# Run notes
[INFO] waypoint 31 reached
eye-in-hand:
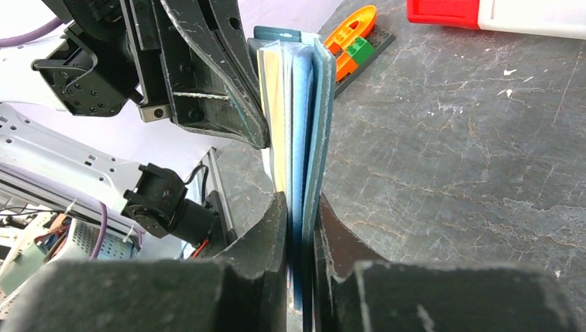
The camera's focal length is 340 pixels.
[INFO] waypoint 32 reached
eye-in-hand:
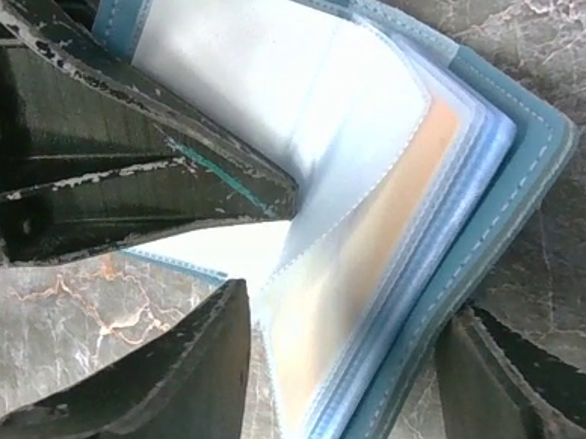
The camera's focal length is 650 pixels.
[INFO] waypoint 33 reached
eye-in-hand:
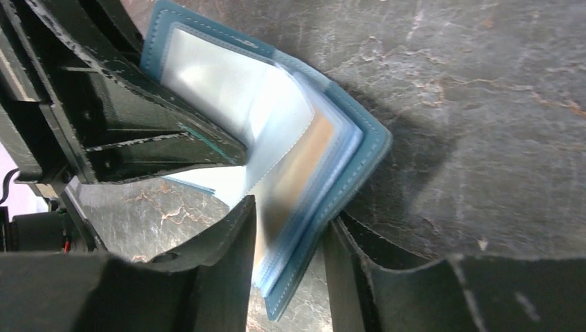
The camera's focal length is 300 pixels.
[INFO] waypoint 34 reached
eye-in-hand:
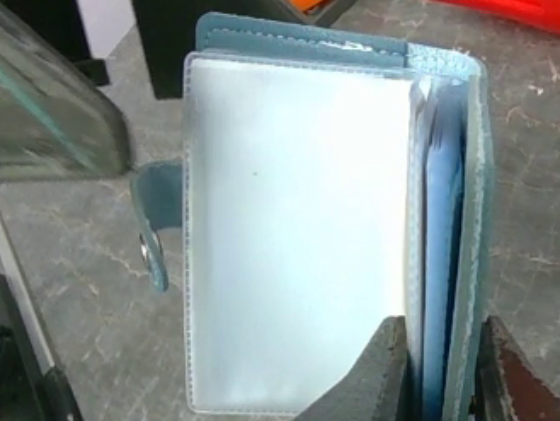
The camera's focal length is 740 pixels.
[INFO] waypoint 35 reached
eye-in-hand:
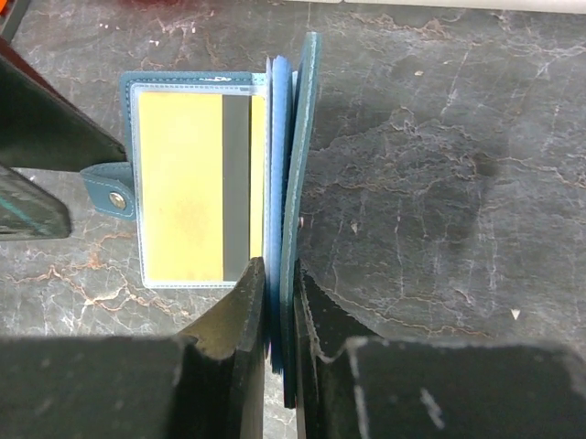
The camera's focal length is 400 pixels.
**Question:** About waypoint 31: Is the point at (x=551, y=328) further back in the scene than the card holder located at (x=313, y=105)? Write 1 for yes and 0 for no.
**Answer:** 0

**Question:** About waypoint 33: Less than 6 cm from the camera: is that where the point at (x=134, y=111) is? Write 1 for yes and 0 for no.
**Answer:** 0

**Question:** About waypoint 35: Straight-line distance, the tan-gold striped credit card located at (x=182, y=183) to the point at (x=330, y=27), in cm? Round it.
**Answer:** roughly 11 cm

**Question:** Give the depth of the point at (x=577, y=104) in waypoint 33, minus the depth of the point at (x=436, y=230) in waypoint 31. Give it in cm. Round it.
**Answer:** -17 cm

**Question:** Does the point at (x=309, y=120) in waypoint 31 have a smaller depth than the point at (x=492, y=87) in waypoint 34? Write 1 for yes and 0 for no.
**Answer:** 1

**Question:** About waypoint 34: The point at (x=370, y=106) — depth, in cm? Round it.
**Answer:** roughly 17 cm

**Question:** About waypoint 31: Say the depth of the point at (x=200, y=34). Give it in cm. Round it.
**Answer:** roughly 19 cm

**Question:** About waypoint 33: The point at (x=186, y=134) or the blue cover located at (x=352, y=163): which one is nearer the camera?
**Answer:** the blue cover located at (x=352, y=163)

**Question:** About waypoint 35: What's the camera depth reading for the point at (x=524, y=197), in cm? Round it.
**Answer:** roughly 15 cm

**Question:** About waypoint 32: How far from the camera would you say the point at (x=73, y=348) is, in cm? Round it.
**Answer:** roughly 31 cm

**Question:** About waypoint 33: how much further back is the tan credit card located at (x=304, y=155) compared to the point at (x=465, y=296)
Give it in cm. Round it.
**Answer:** roughly 9 cm

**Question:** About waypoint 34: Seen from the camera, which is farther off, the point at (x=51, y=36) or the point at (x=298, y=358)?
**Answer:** the point at (x=51, y=36)

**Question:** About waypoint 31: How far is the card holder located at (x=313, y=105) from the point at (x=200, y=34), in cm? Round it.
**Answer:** roughly 13 cm

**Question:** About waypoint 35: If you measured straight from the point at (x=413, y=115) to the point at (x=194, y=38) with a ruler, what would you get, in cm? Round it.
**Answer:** roughly 15 cm

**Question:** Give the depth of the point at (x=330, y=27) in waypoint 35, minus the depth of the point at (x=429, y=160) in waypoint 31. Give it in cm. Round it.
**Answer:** -11 cm

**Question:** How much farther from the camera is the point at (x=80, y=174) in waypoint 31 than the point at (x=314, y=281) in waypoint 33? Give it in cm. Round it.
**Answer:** 29 cm

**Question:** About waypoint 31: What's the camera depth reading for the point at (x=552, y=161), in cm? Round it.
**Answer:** roughly 23 cm

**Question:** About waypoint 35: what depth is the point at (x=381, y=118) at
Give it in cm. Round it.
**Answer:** roughly 19 cm

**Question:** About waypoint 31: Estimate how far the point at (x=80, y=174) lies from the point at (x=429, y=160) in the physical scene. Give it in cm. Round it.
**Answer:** roughly 43 cm

